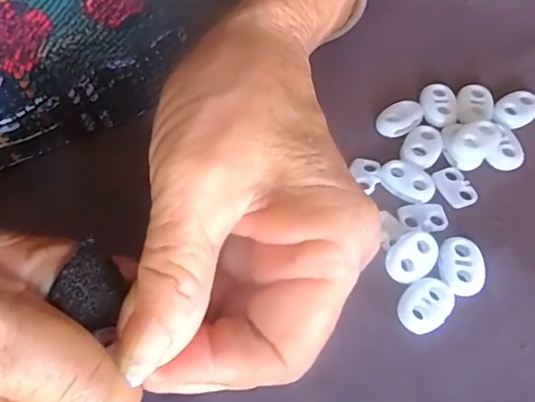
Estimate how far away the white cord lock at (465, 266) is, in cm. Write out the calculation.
Endpoints: (462, 237), (463, 296)
Real size ≈ 2.2 cm
Apparent size = √((463 − 462)² + (296 − 237)²) = 59 px
Focal length ≈ 490 px
Distance = focal length × real size / apparent size = 490 × 2.2 / 59 = 18.3 cm
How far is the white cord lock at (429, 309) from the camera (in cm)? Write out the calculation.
Endpoints: (442, 281), (407, 329)
Real size ≈ 2.1 cm
Apparent size = √((442 − 407)² + (329 − 281)²) = 59 px
Distance = focal length × real size / apparent size = 490 × 2.1 / 59 = 17.4 cm
